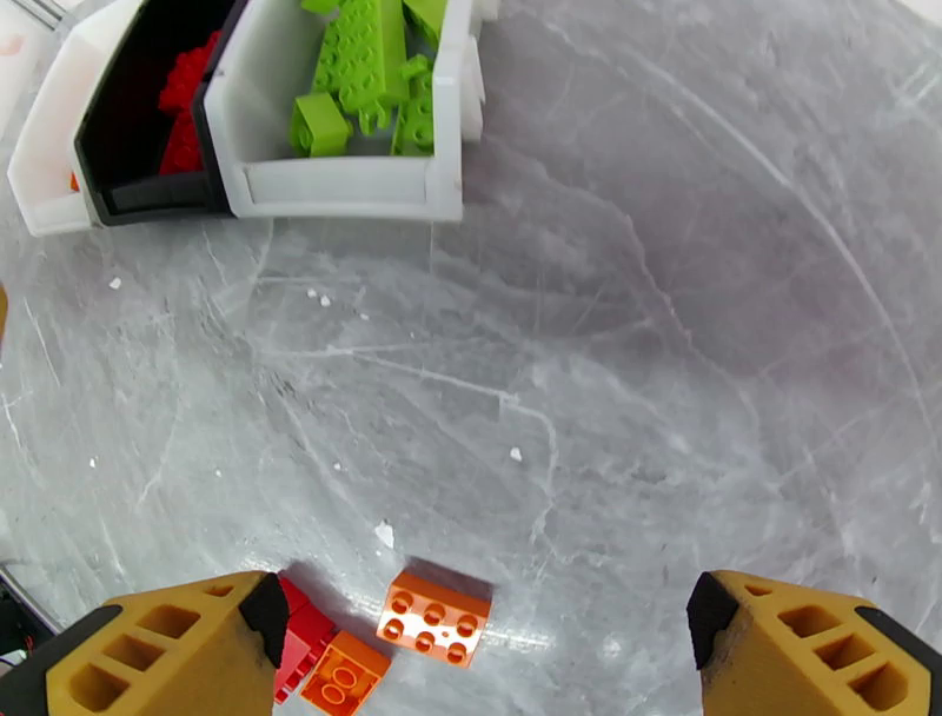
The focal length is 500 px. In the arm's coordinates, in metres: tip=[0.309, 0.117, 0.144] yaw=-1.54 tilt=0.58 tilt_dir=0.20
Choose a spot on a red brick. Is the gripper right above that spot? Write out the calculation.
Red brick: at (302, 629)
Going straight down, the gripper lands at: (522, 493)
Offset right in the picture ≈ -0.106 m
Offset up in the picture ≈ -0.072 m
Picture right, in the arm's axes = (cos(yaw), sin(yaw)) = (cos(-1.54), sin(-1.54)) = (0.031, -1.000)
Picture up, in the arm's axes = (-sin(yaw), cos(yaw)) = (1.000, 0.031)
Move = offset right × picture right + offset up × picture up = -0.106 × (0.031, -1.000) + (-0.072) × (1.000, 0.031) = (-0.075, 0.104) m
New position = tip + move = (0.309, 0.117) + (-0.075, 0.104) = (0.234, 0.221) m
Distance to move = √((-0.075)² + 0.104²) = 0.128 m
Lined up (within 0.02 m)? 0.128 ≥ 0.02, so no
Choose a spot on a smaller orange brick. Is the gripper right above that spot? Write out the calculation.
Smaller orange brick: at (340, 673)
Going straight down, the gripper lands at: (522, 493)
Offset right in the picture ≈ -0.090 m
Offset up in the picture ≈ -0.099 m
Picture right, in the arm's axes = (cos(yaw), sin(yaw)) = (cos(-1.54), sin(-1.54)) = (0.031, -1.000)
Picture up, in the arm's axes = (-sin(yaw), cos(yaw)) = (1.000, 0.031)
Move = offset right × picture right + offset up × picture up = -0.090 × (0.031, -1.000) + (-0.099) × (1.000, 0.031) = (-0.102, 0.087) m
New position = tip + move = (0.309, 0.117) + (-0.102, 0.087) = (0.207, 0.204) m
Distance to move = √((-0.102)² + 0.087²) = 0.134 m
Lined up (within 0.02 m)? 0.134 ≥ 0.02, so no
